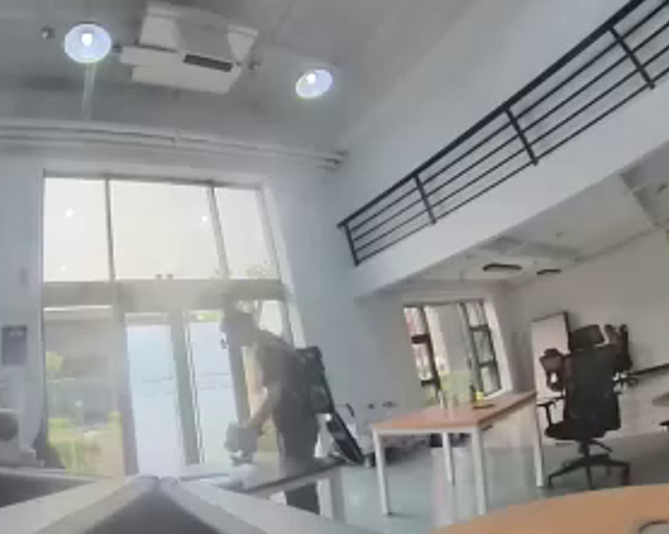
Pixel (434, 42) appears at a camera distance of 19.1 feet.
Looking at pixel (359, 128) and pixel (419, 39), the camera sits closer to pixel (419, 39).
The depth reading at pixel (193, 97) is 19.2 feet.
